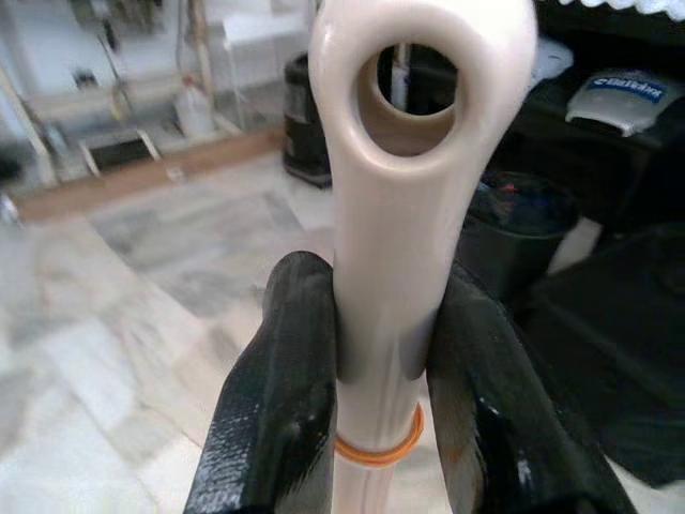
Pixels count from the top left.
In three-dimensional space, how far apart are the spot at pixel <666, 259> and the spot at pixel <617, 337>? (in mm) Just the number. 279
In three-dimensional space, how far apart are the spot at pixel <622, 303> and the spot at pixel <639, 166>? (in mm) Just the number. 315
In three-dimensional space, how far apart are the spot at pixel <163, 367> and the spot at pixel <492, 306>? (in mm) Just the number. 1103
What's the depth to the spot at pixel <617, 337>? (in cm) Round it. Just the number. 81
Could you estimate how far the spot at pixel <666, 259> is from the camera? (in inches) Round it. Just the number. 38
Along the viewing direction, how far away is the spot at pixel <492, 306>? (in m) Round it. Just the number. 0.08
